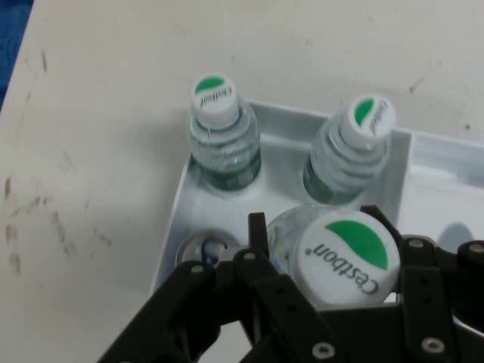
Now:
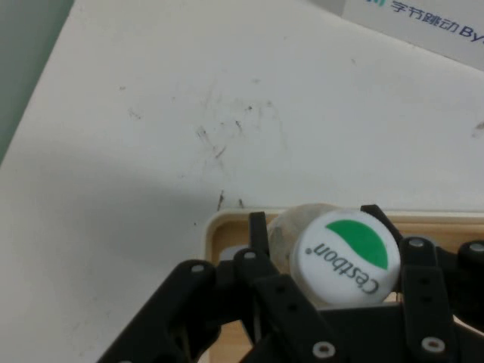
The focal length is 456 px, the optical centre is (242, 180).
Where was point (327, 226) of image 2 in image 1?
moved
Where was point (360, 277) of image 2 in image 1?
moved
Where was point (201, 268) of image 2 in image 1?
on the gripper
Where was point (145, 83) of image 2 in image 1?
out of view
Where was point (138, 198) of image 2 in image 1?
out of view
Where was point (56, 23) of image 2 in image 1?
out of view
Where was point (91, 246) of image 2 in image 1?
out of view
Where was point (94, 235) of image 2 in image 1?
out of view
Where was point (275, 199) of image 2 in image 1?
out of view
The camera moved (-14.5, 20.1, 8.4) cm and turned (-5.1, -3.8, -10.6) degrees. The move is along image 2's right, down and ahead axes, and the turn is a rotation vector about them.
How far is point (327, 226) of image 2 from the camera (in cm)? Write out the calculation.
Same point in image 1: it moved, so can't triangulate
Depth ≈ 15.4 cm
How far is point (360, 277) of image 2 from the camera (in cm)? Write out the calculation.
Same point in image 1: it moved, so can't triangulate
Depth ≈ 14.2 cm
